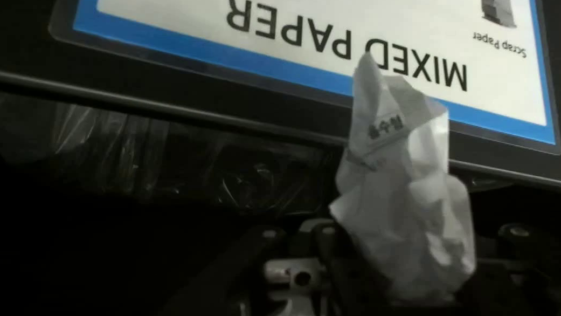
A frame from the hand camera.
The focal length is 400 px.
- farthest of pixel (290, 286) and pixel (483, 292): pixel (290, 286)
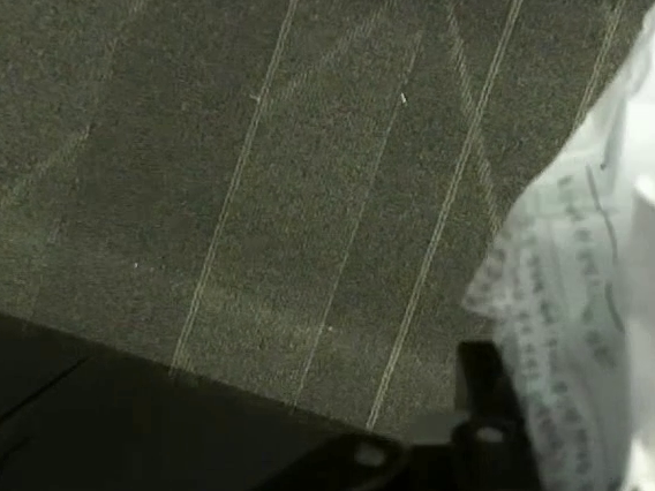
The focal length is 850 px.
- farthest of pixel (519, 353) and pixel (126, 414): pixel (126, 414)
